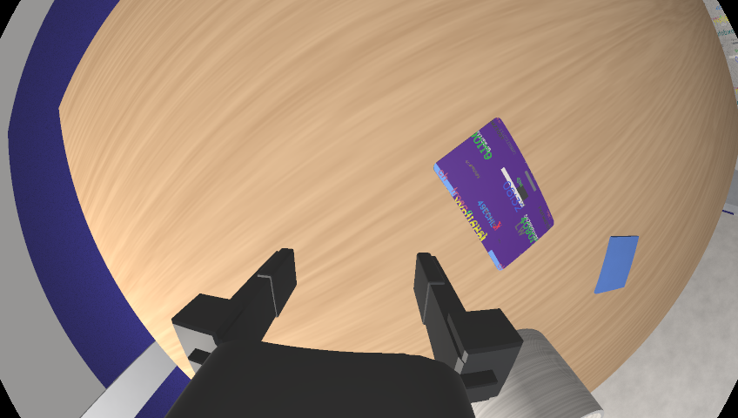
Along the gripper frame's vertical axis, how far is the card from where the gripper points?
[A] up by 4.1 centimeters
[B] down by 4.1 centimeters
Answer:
A
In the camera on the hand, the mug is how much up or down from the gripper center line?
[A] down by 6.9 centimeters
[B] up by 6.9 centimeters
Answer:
A
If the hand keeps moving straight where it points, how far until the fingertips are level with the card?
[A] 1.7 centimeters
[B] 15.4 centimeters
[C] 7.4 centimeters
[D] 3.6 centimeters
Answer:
A
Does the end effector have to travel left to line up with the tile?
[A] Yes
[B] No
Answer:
B
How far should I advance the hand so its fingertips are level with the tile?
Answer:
1.5 centimeters.
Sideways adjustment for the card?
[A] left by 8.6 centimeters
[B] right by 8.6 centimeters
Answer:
B
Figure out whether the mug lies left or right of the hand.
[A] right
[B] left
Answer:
A
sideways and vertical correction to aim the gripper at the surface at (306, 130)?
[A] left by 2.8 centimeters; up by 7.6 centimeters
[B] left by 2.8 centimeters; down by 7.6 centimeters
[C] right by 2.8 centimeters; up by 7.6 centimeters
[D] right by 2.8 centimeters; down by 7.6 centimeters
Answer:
A
